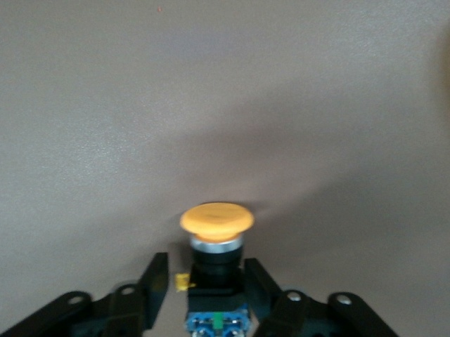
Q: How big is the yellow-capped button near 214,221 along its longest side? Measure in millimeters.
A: About 42 mm.
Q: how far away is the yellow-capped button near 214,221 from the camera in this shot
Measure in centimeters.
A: Close to 14.7 cm.
